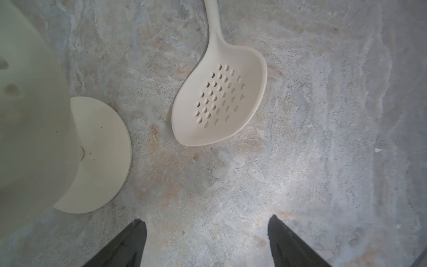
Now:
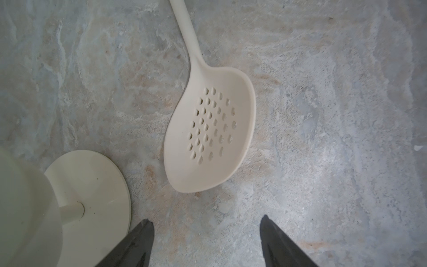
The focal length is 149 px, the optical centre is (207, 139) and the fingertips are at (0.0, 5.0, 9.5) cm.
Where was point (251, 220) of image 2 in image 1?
[238, 186]
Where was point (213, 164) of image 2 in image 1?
[218, 128]
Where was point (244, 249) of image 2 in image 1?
[228, 210]
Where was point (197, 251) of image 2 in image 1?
[187, 206]
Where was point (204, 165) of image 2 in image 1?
[209, 129]
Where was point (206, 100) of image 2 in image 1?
[218, 75]
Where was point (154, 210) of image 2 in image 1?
[152, 166]
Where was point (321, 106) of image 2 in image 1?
[313, 102]
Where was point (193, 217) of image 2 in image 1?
[188, 177]
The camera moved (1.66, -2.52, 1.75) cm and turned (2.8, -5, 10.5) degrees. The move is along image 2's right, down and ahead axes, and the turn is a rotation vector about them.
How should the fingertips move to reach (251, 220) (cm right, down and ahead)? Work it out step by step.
Same point in image 1: (238, 186)
Lens distortion: small, but non-square pixels can throw off triangulation
Depth ≈ 15.3 cm
Right of the camera ≈ 4.5 cm
Down from the camera ≈ 7.7 cm
Offset = (right, down, depth) − fingertips = (4.5, 7.7, 15.3) − (0.0, 5.0, 9.5) = (4.5, 2.7, 5.8) cm
Would closing now pinch that exact spot? no
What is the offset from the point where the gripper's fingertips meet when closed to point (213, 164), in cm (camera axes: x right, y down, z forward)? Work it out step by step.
Same point in image 1: (218, 128)
Lens distortion: small, but non-square pixels can throw off triangulation
Depth ≈ 13.6 cm
Right of the camera ≈ 0.6 cm
Down from the camera ≈ 2.1 cm
Offset = (right, down, depth) − fingertips = (0.6, 2.1, 13.6) − (0.0, 5.0, 9.5) = (0.6, -2.9, 4.1) cm
Would closing now pinch that exact spot? no
